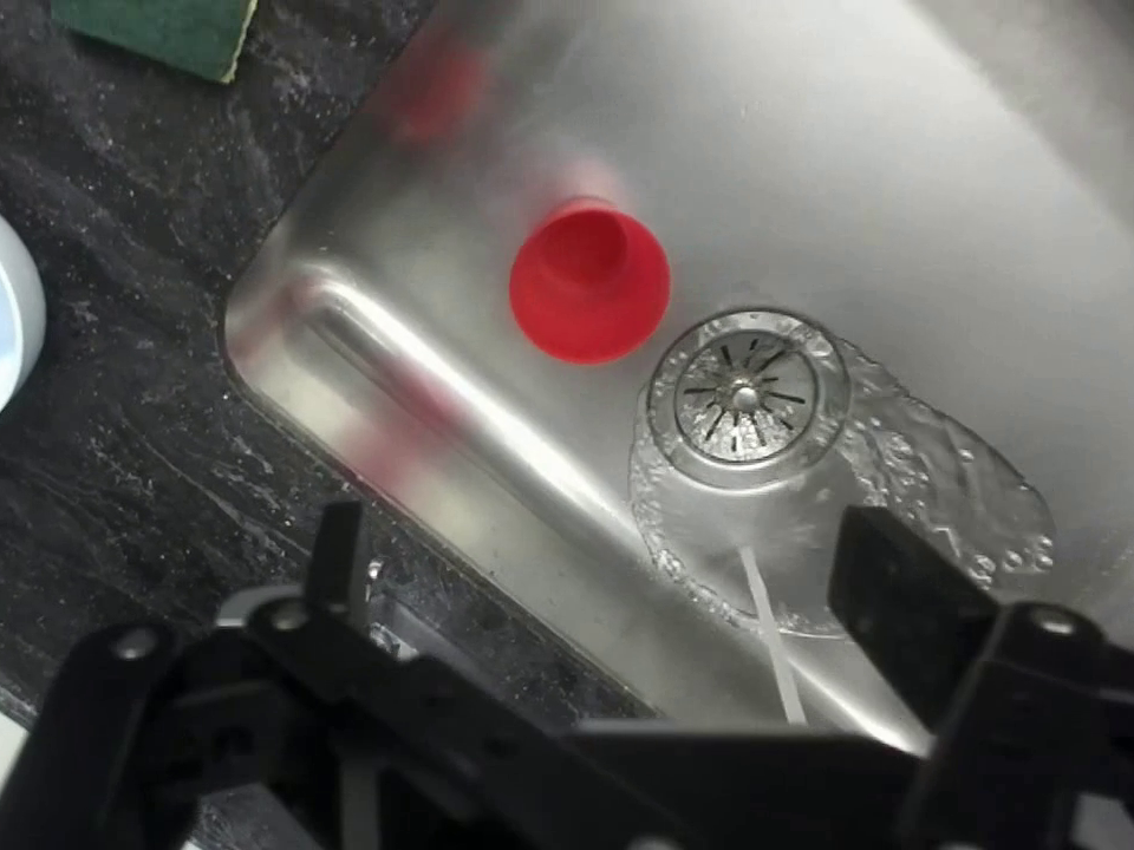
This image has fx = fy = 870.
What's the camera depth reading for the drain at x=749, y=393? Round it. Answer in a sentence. From the viewpoint of this photo, the drain at x=749, y=393 is 0.53 meters away.
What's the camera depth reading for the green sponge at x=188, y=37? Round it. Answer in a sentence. From the viewpoint of this photo, the green sponge at x=188, y=37 is 0.32 meters away.
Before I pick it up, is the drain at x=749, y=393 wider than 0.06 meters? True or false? True.
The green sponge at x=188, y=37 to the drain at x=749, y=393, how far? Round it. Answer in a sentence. Measured point to point, the green sponge at x=188, y=37 and the drain at x=749, y=393 are 0.37 meters apart.
